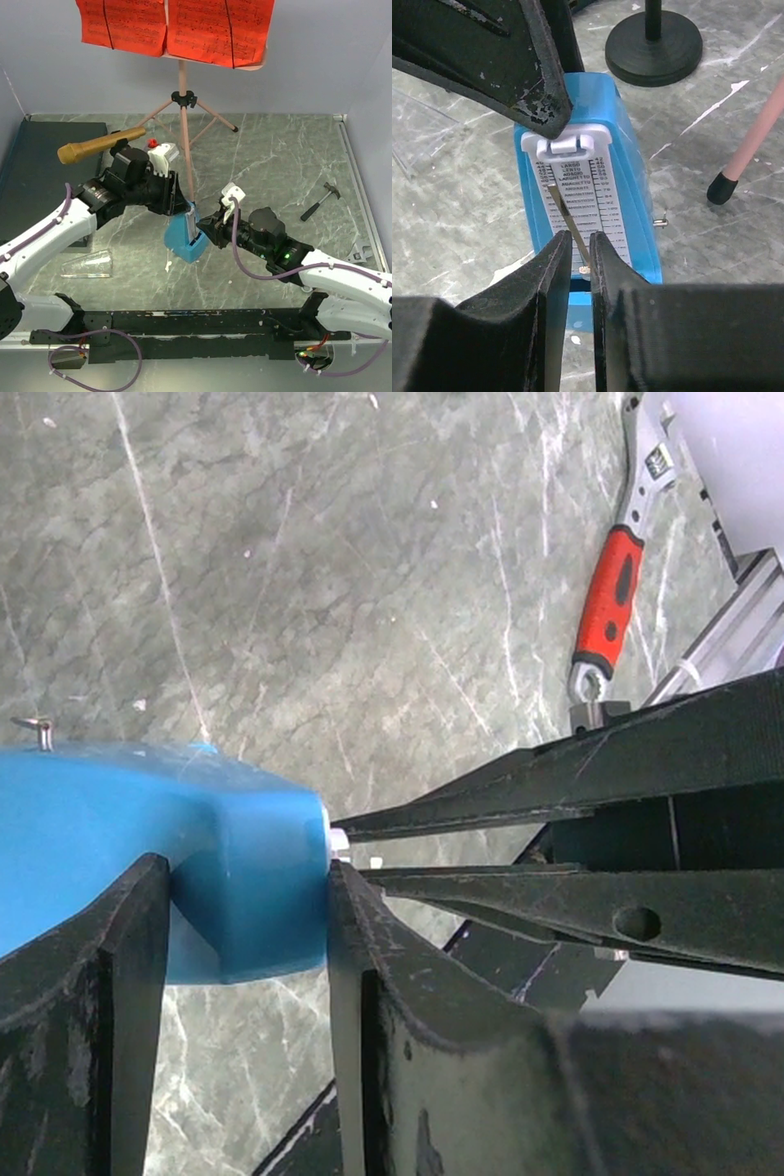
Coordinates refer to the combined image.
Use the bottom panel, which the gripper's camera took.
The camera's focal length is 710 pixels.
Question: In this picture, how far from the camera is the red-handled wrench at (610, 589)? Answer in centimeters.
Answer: 51.2cm from the camera.

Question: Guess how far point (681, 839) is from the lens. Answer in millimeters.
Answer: 188mm or so.

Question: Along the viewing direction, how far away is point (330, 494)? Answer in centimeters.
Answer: 38.7cm from the camera.

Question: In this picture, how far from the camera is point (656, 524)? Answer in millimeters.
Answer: Looks like 570mm.

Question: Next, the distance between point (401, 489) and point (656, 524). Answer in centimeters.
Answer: Straight line: 24.7cm.

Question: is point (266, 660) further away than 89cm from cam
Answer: No.

